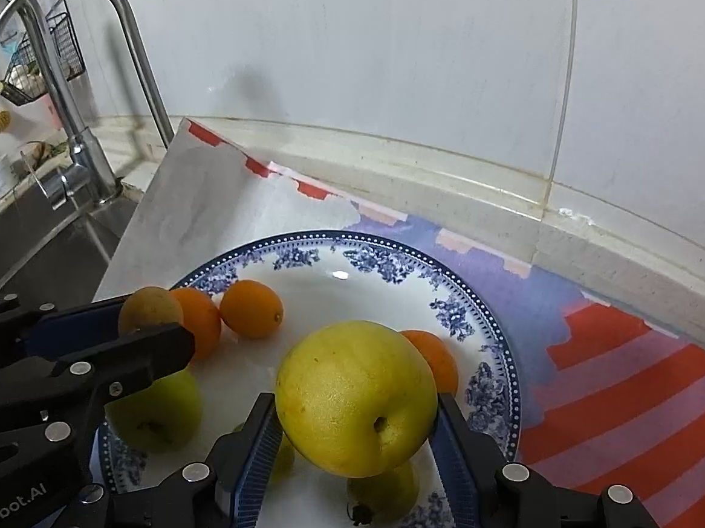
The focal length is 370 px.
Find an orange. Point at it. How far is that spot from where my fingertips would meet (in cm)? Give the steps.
Where the fingertips would meet: pixel (357, 403), depth: about 12.9 cm
Orange: pixel (441, 355), depth: about 15.0 cm
Ahead = object depth - fingertip depth = 15.0 - 12.9 = 2.1 cm
Right of the fingertips: about 3.5 cm
Down from the fingertips: about -1.4 cm
Total distance = sqrt(ahead^2 + right^2 + down^2) = sqrt(2.1^2 + 3.5^2 + (-1.4)^2) = 4.3 cm
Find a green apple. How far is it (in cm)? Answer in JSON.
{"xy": [159, 418], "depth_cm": 14.1}
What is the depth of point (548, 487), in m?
0.068
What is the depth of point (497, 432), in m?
0.146
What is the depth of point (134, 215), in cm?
21.0
